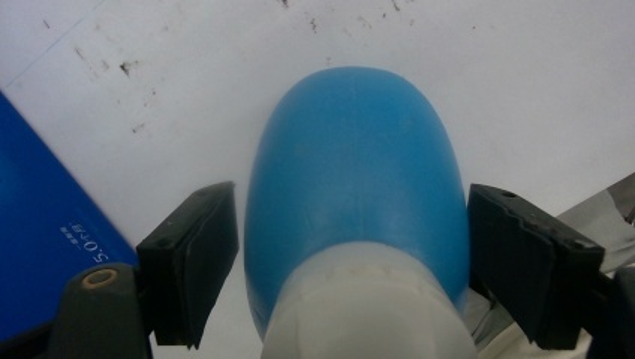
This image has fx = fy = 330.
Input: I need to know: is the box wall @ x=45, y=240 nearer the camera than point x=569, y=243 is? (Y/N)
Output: N
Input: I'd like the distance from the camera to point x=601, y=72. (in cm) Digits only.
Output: 20.6
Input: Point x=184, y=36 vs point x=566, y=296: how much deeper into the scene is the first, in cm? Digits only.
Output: 14.9
